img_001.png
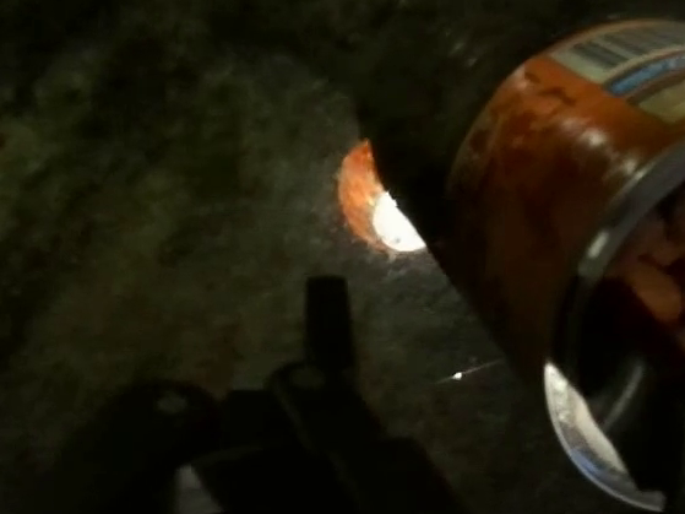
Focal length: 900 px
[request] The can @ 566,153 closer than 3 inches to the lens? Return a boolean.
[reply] false
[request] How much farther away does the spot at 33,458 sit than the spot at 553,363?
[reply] 2.3 inches
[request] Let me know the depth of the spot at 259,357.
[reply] 8.6 inches
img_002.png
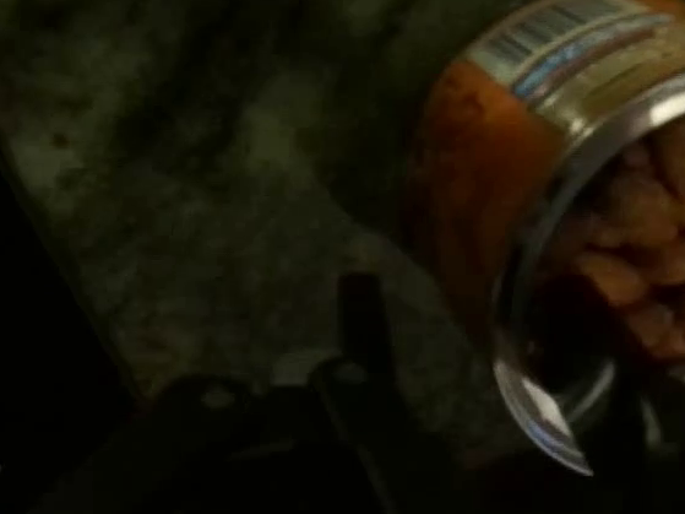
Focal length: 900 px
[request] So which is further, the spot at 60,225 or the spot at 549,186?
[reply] the spot at 60,225
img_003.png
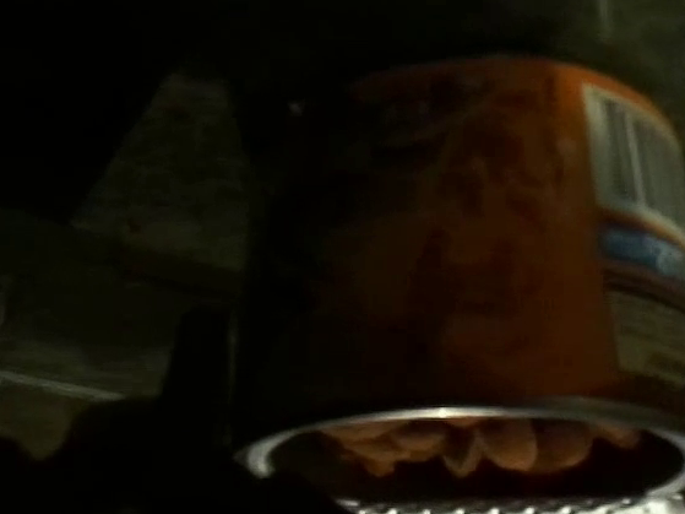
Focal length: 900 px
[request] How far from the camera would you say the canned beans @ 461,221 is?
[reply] 5.0 inches
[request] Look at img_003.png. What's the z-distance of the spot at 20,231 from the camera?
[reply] 8.1 inches
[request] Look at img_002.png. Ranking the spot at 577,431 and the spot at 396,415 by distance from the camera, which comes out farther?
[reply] the spot at 577,431
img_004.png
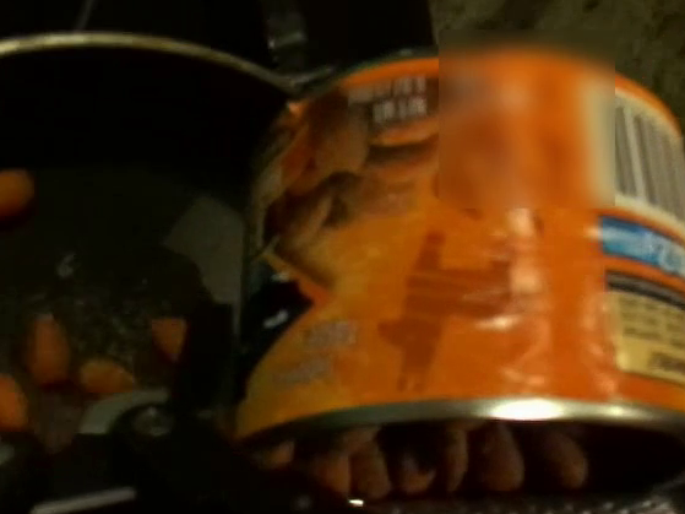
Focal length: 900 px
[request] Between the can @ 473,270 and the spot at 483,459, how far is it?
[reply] 1.8 inches
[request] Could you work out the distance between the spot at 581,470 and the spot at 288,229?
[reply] 2.6 inches
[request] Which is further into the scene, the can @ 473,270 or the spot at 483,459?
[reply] the spot at 483,459
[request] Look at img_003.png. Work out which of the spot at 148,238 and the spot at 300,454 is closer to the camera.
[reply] the spot at 300,454
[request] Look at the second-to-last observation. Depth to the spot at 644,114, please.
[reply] 5.8 inches
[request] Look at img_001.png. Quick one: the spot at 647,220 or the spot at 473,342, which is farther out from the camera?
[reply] the spot at 473,342
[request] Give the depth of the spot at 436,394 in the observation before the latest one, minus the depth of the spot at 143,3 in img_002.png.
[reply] -2.4 inches
